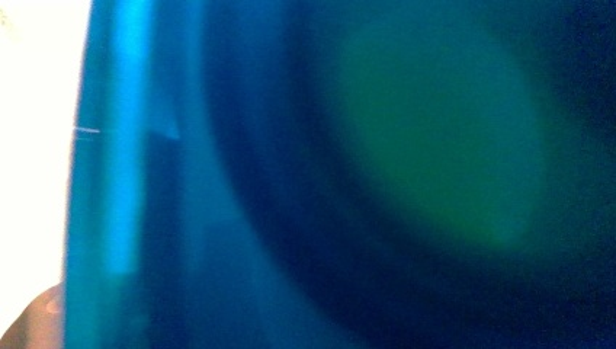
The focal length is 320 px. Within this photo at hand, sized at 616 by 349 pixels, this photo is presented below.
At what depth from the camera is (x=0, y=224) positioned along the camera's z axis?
0.595 ft
